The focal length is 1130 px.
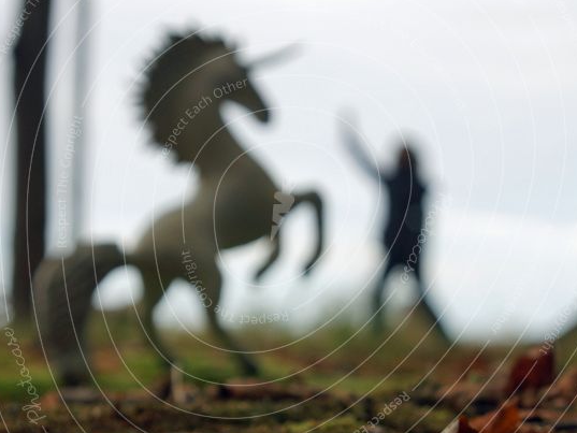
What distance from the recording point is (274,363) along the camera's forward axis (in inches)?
208

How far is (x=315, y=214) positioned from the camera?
4.34 m

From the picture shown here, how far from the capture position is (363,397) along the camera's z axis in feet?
14.1

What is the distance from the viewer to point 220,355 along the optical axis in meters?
5.03

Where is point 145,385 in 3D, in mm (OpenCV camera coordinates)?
(-623, 735, 4888)

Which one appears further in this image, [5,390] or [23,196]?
[23,196]

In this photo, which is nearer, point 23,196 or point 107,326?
point 107,326

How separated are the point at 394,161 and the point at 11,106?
2535mm

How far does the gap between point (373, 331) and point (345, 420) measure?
5.99ft

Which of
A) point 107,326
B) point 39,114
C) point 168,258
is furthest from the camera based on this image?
point 39,114

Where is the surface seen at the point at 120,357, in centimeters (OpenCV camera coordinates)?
(-77, 65, 515)

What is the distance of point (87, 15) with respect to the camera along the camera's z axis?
20.1 feet

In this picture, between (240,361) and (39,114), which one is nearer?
(240,361)

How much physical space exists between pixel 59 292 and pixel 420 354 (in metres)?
1.90

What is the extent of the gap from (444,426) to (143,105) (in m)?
1.81

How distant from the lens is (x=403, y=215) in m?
5.24

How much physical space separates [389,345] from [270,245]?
149 centimetres

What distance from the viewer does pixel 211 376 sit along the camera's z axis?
4801 mm

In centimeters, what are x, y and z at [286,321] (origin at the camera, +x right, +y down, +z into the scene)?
(-1, 48, 507)

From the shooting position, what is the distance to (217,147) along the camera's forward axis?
451cm

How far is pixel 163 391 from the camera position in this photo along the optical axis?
14.3 feet

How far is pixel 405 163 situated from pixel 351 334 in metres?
0.92

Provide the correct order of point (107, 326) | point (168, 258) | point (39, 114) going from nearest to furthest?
point (168, 258), point (107, 326), point (39, 114)
